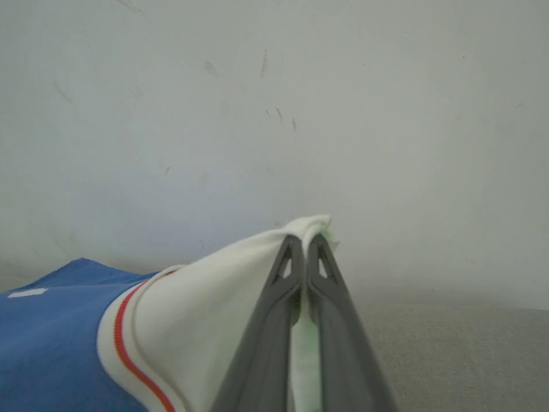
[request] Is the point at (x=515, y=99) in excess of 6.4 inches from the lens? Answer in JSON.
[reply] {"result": true}
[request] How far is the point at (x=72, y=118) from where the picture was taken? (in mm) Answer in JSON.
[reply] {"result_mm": 402}
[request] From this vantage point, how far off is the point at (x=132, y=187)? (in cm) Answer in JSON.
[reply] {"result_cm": 43.5}
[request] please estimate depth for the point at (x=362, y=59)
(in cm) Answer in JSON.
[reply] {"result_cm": 30.6}
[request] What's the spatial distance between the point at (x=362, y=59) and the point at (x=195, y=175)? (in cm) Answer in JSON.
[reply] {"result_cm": 25.5}
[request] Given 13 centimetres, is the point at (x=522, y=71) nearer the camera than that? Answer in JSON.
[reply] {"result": false}
